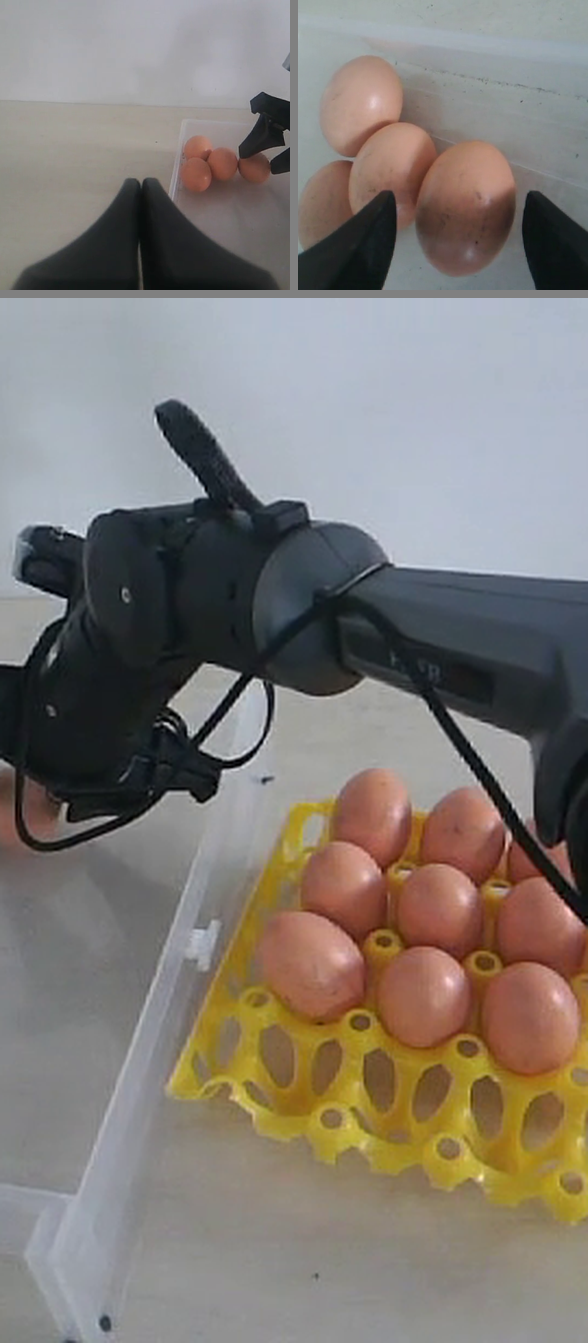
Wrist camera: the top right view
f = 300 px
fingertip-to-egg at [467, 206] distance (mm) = 9
